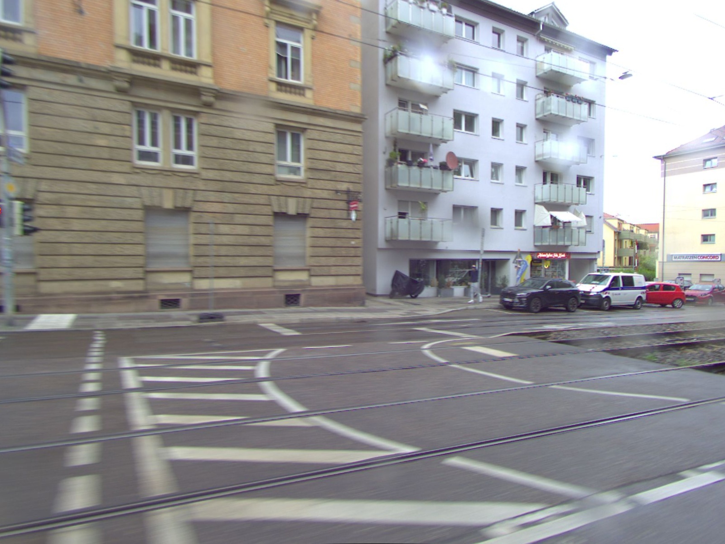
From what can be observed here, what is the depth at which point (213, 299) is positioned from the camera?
54.3ft

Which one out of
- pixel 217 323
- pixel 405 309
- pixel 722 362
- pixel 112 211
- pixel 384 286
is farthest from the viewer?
pixel 384 286

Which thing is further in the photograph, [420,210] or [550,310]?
[420,210]

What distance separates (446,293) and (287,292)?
34.3 feet

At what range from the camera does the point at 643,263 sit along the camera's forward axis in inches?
2614

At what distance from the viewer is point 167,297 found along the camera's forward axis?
1604 centimetres

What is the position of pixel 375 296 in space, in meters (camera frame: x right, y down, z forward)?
(0.70, 1.19, 22.86)

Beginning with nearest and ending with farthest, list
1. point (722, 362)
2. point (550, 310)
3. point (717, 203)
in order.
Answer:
point (722, 362) → point (550, 310) → point (717, 203)

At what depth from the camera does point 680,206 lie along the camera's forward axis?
51069 mm

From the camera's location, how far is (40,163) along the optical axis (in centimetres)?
1419

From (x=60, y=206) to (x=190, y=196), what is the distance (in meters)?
3.88

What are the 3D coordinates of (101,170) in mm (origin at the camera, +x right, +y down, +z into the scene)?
(-8487, -3192, 14921)

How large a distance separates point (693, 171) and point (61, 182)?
59.8 metres

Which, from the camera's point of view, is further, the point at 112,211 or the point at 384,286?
the point at 384,286

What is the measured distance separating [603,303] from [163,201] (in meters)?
21.5

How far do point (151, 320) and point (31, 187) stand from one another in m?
5.51

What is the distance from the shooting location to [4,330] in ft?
37.3

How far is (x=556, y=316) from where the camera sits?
1651 centimetres

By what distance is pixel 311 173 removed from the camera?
18327 millimetres

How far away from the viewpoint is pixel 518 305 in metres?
21.2

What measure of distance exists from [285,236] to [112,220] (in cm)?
604

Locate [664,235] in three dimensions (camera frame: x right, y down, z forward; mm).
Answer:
(36908, -4366, 53179)

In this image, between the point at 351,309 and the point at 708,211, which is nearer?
the point at 351,309
